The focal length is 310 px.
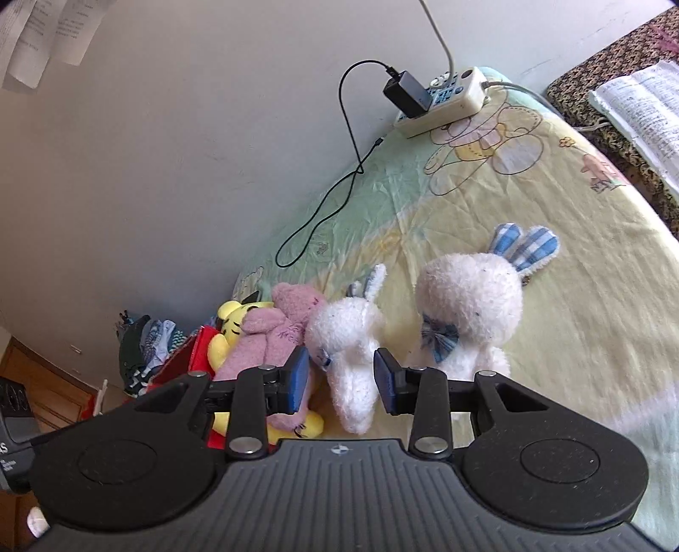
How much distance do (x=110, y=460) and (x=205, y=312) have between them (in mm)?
1056

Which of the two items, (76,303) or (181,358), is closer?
(181,358)

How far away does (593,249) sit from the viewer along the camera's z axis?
177 millimetres

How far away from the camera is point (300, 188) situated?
0.66 metres

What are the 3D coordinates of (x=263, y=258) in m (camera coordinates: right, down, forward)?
(-0.186, -0.039, 0.739)

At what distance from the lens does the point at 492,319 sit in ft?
0.57

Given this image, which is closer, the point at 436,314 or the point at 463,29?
the point at 436,314

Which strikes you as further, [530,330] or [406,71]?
[406,71]

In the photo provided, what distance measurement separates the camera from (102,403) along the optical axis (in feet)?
3.50

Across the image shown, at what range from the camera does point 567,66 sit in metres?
0.40

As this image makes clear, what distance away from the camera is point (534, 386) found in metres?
0.17

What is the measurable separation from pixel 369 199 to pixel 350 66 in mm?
253

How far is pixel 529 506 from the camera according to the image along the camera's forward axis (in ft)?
0.11

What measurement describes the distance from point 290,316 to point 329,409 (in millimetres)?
103

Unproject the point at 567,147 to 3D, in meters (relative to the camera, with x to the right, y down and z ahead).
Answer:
(0.218, -0.123, 0.229)

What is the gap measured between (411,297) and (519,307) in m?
0.14

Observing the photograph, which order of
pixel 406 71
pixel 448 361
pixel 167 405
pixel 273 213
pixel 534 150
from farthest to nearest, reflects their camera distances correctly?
1. pixel 273 213
2. pixel 406 71
3. pixel 534 150
4. pixel 448 361
5. pixel 167 405

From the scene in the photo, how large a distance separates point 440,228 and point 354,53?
0.37 meters

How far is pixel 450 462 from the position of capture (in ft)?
0.17

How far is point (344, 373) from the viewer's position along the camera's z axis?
24.0 cm

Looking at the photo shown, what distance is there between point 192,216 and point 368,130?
0.47 m

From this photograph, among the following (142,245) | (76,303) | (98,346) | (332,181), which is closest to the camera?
(332,181)

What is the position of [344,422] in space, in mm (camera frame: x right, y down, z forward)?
(2, 115, 229)
